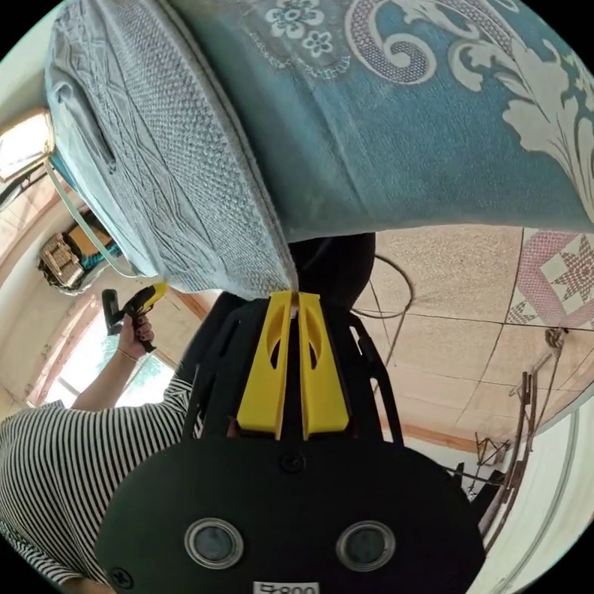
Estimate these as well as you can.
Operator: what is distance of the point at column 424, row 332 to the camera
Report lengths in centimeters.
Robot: 92.4 centimetres
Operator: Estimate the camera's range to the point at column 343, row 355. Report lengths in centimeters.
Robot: 8.2 centimetres
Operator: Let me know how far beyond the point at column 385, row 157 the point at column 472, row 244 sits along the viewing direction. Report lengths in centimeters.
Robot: 43.2 centimetres
